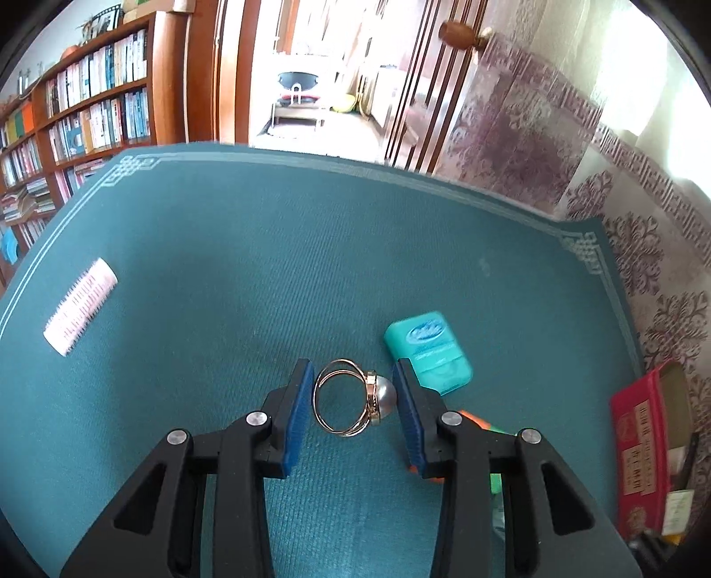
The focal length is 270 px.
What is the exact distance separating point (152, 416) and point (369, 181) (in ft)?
0.913

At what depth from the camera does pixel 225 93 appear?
32.79 inches

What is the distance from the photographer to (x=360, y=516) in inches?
3.99

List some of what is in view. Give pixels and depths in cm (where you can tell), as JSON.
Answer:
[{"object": "teal floss case", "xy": [427, 351], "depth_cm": 14.4}, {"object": "pink hair roller", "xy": [79, 307]}, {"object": "teal mat", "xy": [266, 249], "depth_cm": 19.0}, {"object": "pearl", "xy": [351, 402], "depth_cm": 13.8}]

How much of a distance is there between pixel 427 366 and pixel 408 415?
0.182ft

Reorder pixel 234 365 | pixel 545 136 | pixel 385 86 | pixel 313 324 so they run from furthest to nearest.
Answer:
pixel 385 86 → pixel 545 136 → pixel 313 324 → pixel 234 365

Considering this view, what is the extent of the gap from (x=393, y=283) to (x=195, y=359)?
0.456 feet

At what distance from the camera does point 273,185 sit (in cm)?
24.1

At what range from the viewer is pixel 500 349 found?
0.572 feet

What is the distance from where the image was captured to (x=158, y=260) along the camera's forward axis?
16.7 cm

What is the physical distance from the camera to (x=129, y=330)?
0.132 meters

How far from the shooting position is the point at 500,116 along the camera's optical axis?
247 mm

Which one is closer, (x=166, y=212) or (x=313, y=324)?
(x=313, y=324)

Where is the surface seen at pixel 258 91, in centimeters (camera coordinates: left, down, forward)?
(79.3, -176.4, 175.9)

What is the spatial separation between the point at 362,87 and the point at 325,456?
4406mm

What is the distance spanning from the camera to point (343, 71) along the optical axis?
304.8 cm

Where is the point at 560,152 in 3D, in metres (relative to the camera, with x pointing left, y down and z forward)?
(-0.300, -0.207, 0.262)

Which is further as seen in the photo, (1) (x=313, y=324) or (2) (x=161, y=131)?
(2) (x=161, y=131)
